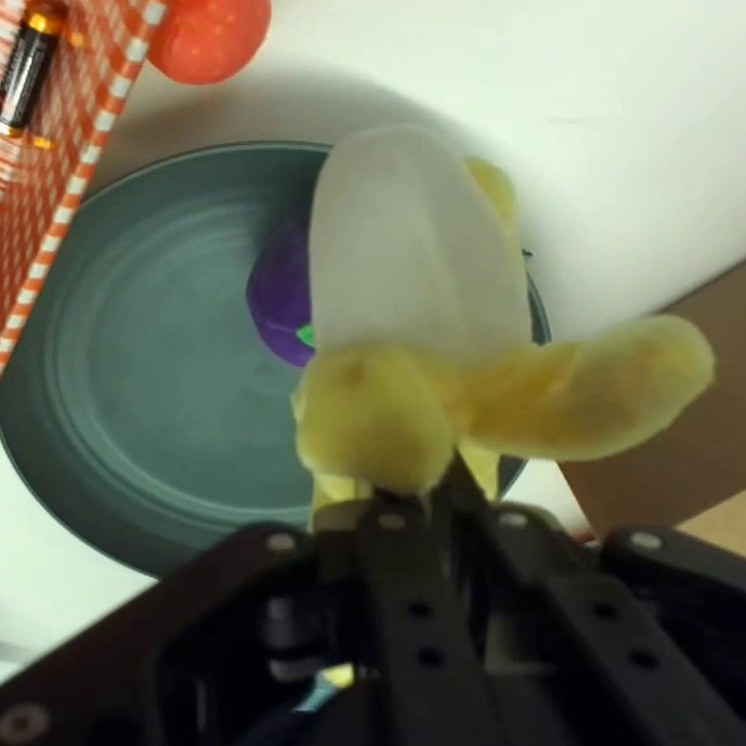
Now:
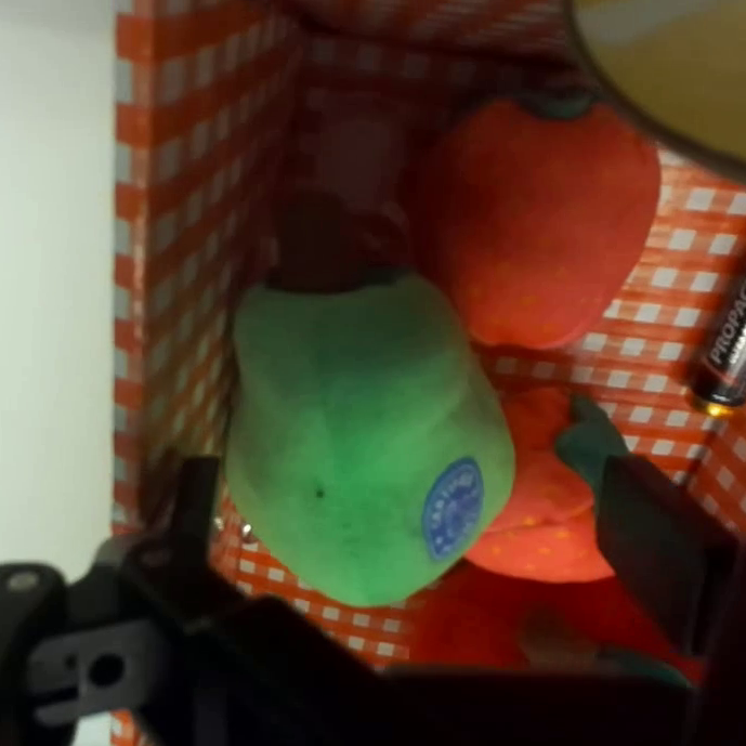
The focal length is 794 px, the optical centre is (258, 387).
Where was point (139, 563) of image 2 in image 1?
on the gripper
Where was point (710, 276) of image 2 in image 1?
[7, 25]
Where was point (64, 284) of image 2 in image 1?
out of view
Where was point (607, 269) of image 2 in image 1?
out of view
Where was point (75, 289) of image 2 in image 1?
out of view
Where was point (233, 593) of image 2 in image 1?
on the gripper
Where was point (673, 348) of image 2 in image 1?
out of view
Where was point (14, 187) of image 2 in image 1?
out of view
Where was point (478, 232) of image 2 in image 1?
out of view
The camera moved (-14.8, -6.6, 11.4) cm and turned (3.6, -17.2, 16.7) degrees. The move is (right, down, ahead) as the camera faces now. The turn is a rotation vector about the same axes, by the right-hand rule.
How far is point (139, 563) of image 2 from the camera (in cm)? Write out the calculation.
Same point in image 1: it moves with the camera, so can't triangulate
Estimated depth ≈ 11.6 cm
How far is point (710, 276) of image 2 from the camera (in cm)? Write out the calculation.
Same point in image 1: (7, 25)
Lens distortion: small
Without the rotation = (7, 25) rotated by (-3.6, 17.2, -16.7) degrees = (176, 150)
Shift in x = 176 − 710 = -534 px
Pixels from centre = 176 − 258 = -82 px
Depth = (focal length × move right − pixels from centre × move ahead) ÷ shift = (794 × (-14.8) − (-82) × 11.4) ÷ (-534) = (-11751.2 − (-934.8)) ÷ (-534) = -10816.4 ÷ (-534) = 20.3 cm
